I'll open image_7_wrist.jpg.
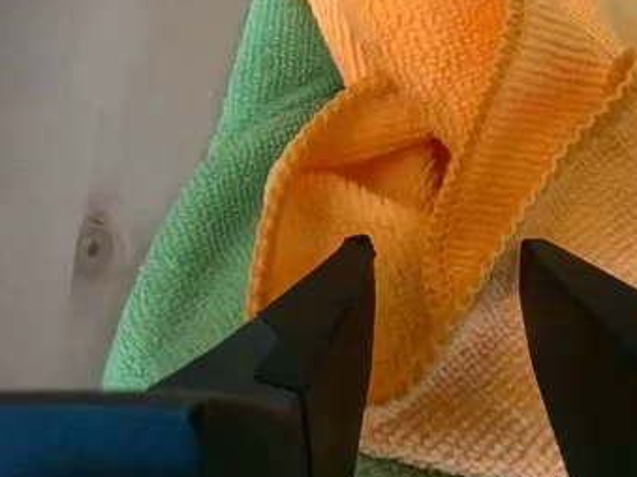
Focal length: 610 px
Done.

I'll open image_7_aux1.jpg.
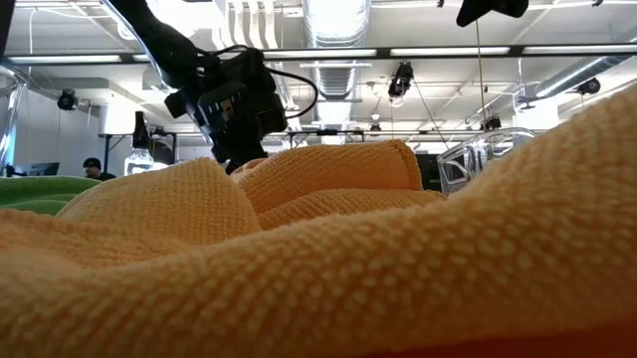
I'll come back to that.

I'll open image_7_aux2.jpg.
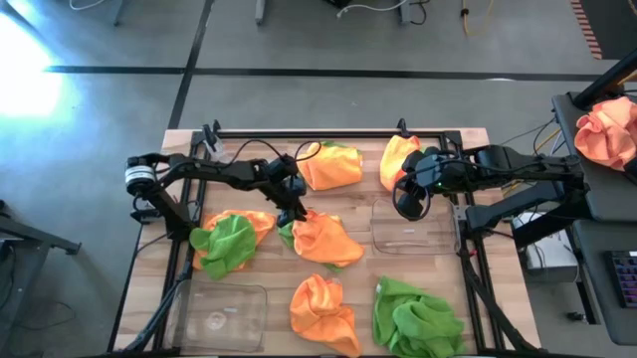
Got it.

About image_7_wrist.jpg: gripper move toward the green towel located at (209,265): Left: 5cm, down: 2cm, forward: 3cm
